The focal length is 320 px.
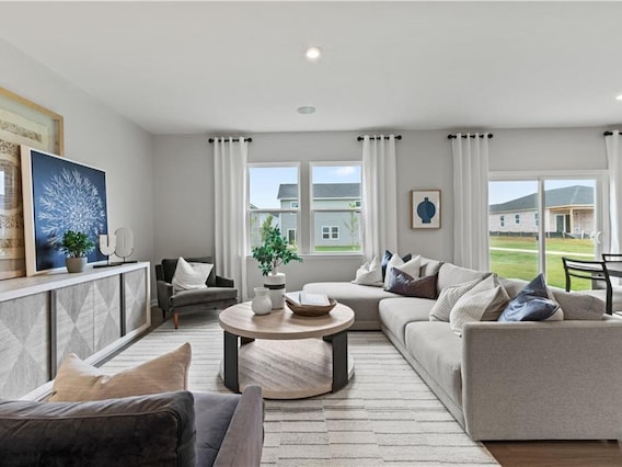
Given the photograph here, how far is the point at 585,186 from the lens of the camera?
4941mm

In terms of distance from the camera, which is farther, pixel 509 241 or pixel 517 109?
pixel 509 241

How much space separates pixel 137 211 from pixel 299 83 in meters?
2.83

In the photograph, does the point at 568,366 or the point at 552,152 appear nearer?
the point at 568,366

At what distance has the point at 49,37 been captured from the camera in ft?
7.63

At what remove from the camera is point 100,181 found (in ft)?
11.2

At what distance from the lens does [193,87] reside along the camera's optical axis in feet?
10.5

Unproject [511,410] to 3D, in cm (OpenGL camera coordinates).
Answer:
(105, -93, -172)

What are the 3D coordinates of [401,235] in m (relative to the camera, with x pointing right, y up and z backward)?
(1.35, -0.02, -4.87)

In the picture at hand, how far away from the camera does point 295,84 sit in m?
3.21

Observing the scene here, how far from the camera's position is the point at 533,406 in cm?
172

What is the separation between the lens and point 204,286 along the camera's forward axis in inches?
162

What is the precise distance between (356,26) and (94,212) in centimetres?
307

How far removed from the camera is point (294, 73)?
2.99 meters

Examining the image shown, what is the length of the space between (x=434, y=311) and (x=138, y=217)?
392 centimetres

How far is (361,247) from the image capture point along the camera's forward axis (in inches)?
191

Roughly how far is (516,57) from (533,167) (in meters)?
2.62

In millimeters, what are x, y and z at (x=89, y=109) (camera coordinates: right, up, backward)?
(-2397, 1343, -3343)

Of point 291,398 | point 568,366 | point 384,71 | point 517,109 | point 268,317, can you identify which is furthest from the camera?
point 517,109

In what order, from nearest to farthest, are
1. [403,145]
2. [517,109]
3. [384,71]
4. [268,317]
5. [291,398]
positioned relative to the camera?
[291,398], [268,317], [384,71], [517,109], [403,145]

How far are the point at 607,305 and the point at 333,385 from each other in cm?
281

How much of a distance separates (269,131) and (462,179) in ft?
9.63

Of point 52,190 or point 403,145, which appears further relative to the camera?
point 403,145
